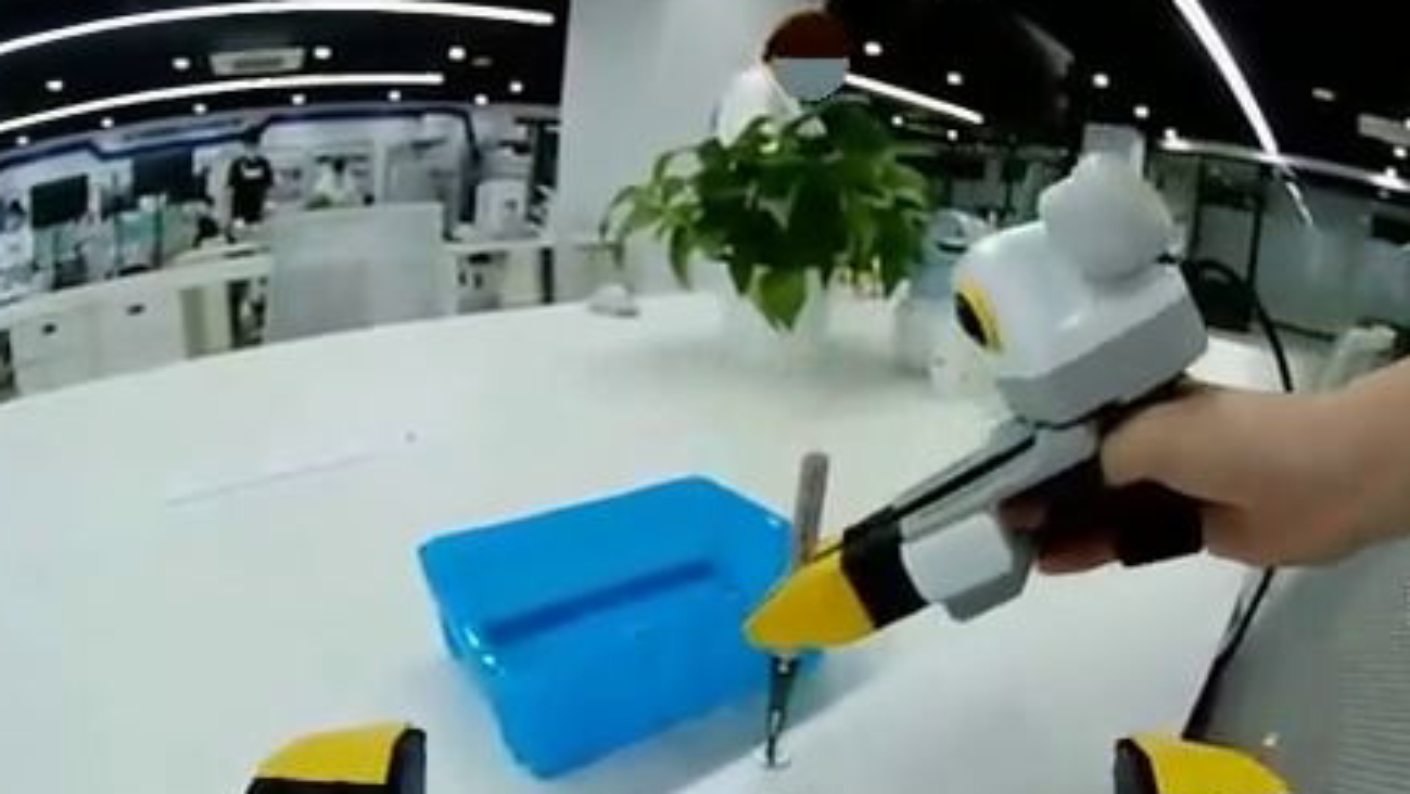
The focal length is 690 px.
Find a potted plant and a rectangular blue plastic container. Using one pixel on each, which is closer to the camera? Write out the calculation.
Potted plant: pixel (809, 203), depth ≈ 73.4 cm
Rectangular blue plastic container: pixel (591, 616), depth ≈ 32.8 cm
Compare the depths: 32.8 < 73.4
Closer: rectangular blue plastic container
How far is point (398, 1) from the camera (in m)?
3.501
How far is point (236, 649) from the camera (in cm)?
25.6
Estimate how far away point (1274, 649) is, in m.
0.263
